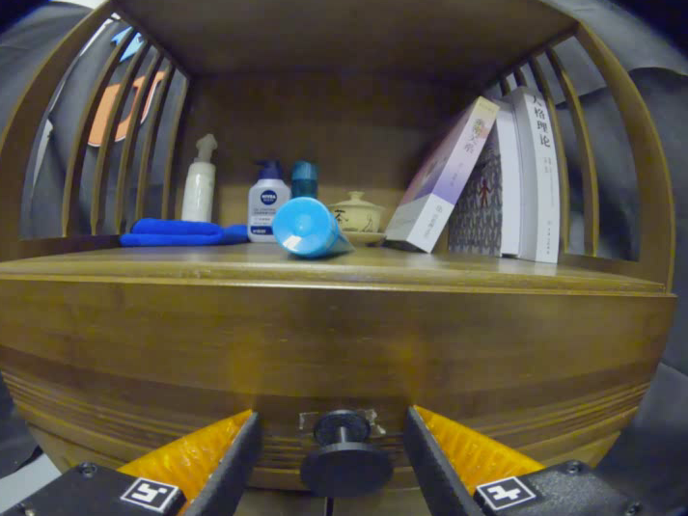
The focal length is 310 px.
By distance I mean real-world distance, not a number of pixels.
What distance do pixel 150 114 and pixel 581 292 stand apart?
51.9 centimetres

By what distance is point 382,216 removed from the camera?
481mm

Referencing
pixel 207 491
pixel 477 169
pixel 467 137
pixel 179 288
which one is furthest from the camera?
pixel 477 169

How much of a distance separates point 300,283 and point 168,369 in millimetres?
86

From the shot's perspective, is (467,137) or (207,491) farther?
(467,137)

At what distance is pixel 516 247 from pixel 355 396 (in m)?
0.30

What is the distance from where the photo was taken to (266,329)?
0.13m

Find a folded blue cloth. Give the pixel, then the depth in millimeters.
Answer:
(181, 231), 323 millimeters

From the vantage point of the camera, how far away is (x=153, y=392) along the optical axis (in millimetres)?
127

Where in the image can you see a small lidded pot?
(357, 213)

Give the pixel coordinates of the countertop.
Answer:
(326, 267)

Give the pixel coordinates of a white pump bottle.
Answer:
(267, 203)

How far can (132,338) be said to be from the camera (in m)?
0.12

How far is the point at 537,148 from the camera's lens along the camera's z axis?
29.7 centimetres

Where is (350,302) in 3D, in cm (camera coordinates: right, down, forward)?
(0.3, 2.1, 12.8)

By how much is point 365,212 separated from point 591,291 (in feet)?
0.99

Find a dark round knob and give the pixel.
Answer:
(345, 457)

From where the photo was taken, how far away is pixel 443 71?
1.385ft

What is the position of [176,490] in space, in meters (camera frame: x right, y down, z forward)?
(-0.049, 0.075, 0.054)

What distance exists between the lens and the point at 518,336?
13.6 cm

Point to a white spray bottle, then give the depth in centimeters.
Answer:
[200, 190], 40.8 centimeters

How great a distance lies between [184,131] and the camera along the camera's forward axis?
43.7 centimetres

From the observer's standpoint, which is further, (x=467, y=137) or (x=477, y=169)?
(x=477, y=169)
